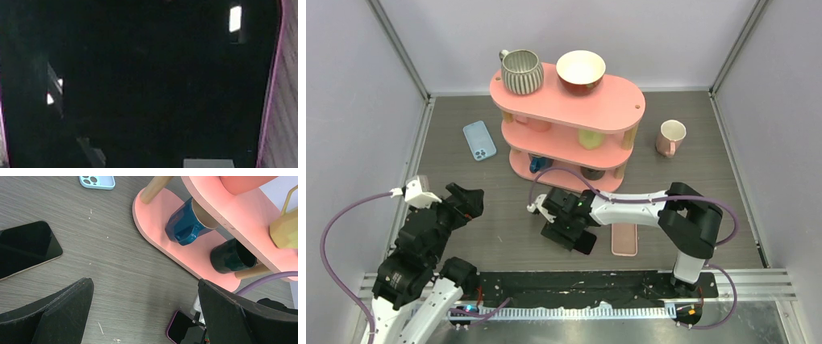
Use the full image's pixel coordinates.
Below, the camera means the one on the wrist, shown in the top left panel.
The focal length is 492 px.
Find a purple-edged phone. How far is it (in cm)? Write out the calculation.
Pixel: (129, 134)
Edge pixels: (9, 157), (258, 164)
Size in pixels = √((258 − 9)² + (164 − 157)²) = 249 px
Actual size ≈ 7.0 cm
Depth = focal length × actual size / size in pixels = 492 × 7.0 / 249 = 13.8 cm
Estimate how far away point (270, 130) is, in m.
0.141
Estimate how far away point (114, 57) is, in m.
0.121
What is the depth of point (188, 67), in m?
0.122
